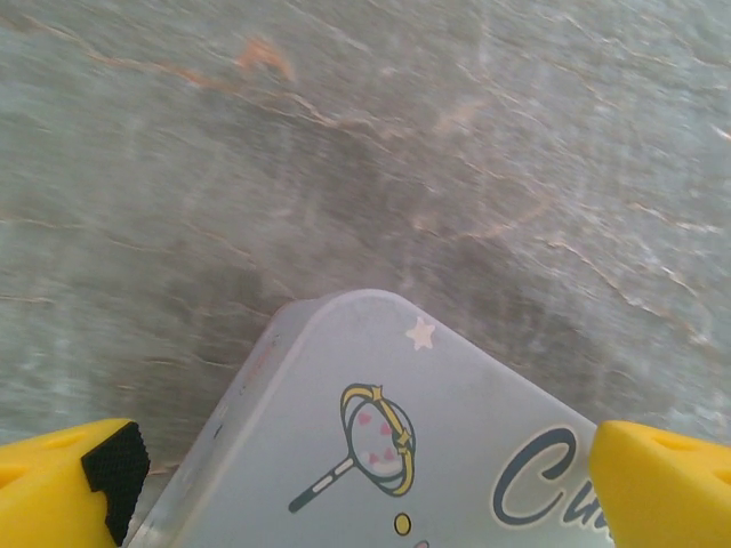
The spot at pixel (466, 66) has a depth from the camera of 17.8 centimeters.
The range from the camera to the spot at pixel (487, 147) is 17.9 centimeters.
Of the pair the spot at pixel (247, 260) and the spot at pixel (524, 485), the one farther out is the spot at pixel (247, 260).
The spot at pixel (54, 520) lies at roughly 6.9 centimeters from the camera.
